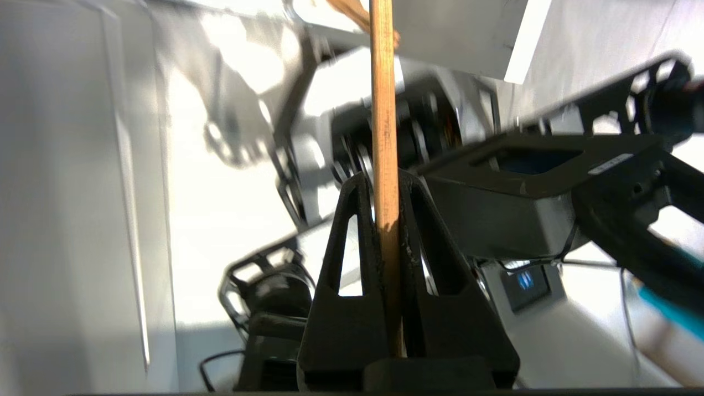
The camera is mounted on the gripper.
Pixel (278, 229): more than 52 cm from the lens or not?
Yes.

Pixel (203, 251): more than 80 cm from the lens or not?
Yes.

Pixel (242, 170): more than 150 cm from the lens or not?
No.

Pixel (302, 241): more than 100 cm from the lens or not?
No.

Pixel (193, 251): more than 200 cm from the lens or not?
No.

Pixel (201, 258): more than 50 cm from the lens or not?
Yes.

